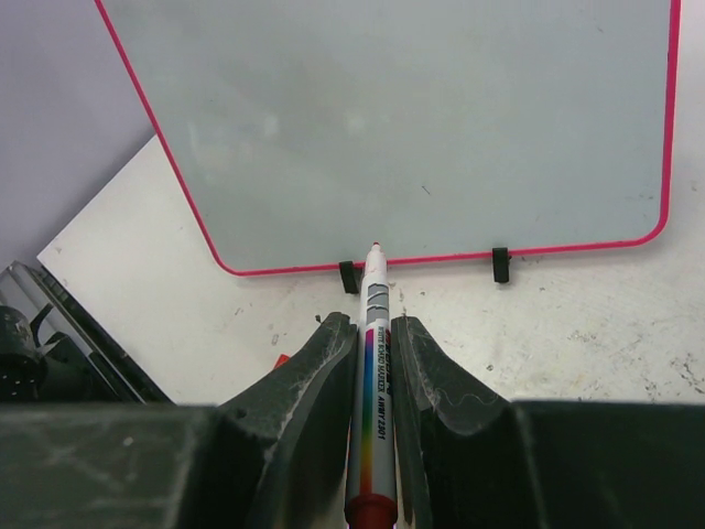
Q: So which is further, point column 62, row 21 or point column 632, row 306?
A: point column 62, row 21
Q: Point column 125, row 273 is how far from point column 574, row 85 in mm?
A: 541
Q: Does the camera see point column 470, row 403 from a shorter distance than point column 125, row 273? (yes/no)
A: Yes.
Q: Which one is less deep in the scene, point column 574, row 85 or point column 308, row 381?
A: point column 308, row 381
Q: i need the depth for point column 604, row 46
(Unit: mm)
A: 326
